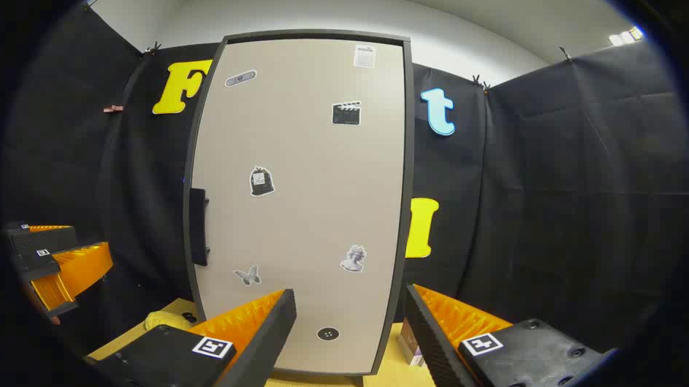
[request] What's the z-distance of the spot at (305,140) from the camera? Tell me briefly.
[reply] 35.7cm.
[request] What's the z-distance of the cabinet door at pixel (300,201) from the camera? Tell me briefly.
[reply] 36.0cm.
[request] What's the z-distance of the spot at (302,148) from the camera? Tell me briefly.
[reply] 35.7cm.
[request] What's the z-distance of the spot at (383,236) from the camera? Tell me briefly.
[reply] 36.2cm.
